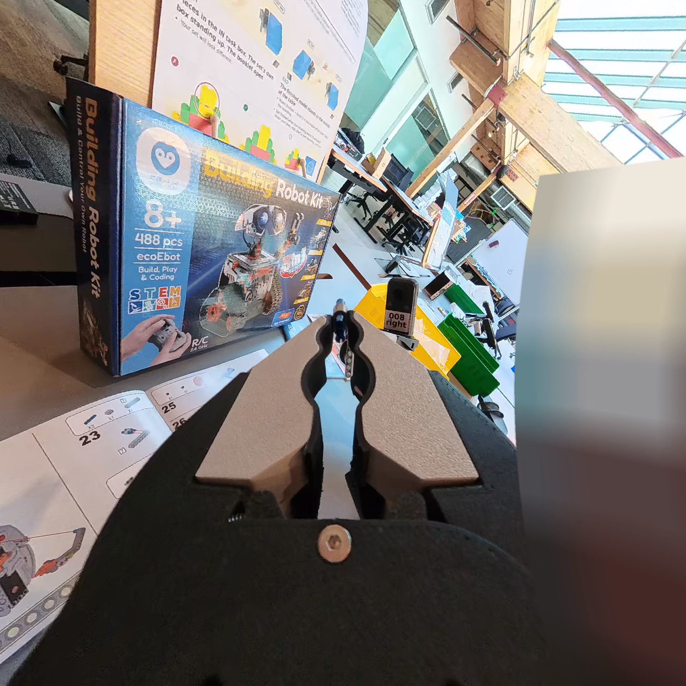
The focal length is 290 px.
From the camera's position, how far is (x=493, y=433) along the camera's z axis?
74mm

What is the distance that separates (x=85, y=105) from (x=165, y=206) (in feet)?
0.225

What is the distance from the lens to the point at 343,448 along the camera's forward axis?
442 mm

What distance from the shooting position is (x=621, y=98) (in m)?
4.858

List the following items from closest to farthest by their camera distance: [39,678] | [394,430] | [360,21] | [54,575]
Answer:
[39,678] < [394,430] < [54,575] < [360,21]

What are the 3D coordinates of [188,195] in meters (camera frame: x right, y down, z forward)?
(-0.133, -0.127, 0.248)

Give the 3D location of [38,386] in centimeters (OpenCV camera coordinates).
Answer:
(-26.3, 3.7, 24.8)

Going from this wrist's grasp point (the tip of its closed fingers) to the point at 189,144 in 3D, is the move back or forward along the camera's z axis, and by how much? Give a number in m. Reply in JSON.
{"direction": "forward", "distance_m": 0.076}

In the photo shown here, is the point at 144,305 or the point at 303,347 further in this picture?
the point at 144,305

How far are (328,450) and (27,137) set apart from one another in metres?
2.026

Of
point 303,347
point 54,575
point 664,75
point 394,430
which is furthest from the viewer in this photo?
point 664,75

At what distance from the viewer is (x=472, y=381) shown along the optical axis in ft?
3.234

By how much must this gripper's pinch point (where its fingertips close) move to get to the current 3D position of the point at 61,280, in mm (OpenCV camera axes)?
(-319, -57, 174)

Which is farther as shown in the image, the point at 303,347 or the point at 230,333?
the point at 230,333

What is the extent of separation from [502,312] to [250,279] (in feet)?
13.826

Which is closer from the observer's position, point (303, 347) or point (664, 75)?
point (303, 347)

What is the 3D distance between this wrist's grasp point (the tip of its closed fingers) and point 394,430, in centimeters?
8.7

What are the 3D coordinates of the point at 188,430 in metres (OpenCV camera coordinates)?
(-0.041, 0.023, 0.076)

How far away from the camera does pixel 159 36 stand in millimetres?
241

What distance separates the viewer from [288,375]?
0.094 metres

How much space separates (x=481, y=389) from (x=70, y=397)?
1023 mm

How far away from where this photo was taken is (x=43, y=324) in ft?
0.916

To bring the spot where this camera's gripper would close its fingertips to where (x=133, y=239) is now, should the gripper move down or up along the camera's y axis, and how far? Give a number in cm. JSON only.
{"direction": "up", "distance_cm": 6.7}

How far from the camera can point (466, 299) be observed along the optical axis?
5.816 ft

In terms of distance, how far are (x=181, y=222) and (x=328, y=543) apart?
0.929 ft

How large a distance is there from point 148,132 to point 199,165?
4.3cm

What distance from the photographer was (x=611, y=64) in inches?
189.06
